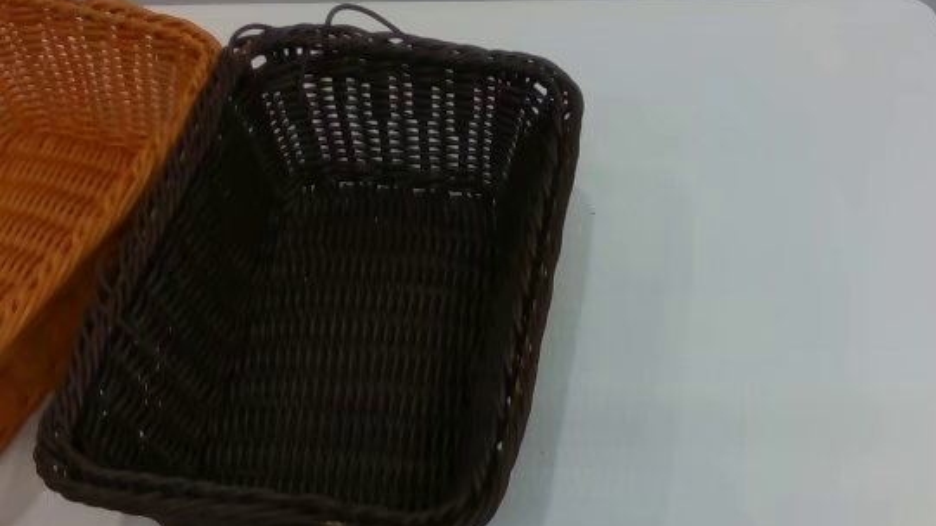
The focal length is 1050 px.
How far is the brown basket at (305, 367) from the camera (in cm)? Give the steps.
Physical size ≈ 21.1 cm
Edge pixels: (121, 251), (541, 339)
Apparent size = √((541 − 121)² + (339 − 251)²) = 429 px
Distance from the camera = focal length × physical size / apparent size = 1050 × 21.1 / 429 = 51.6 cm
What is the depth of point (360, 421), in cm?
55.0
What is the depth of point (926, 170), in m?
0.645
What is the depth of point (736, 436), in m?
0.537
